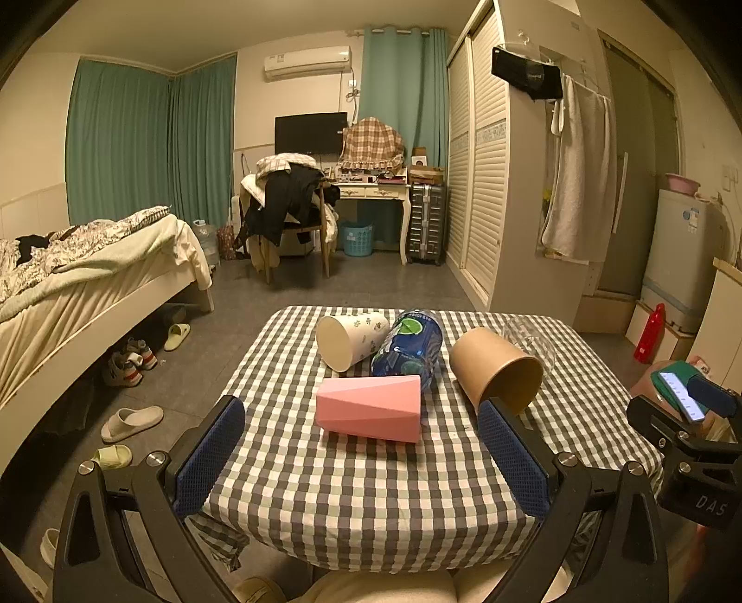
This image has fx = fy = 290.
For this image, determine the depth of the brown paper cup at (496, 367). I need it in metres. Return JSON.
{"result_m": 0.251}
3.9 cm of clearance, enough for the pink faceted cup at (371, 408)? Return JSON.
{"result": false}
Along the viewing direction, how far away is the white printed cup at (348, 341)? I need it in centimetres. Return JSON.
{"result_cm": 33.3}
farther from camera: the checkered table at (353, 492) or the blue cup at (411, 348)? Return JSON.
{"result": "blue cup"}
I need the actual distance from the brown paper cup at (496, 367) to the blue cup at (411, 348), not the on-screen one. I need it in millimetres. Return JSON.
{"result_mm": 95}
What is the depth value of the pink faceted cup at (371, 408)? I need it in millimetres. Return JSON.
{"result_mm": 241}
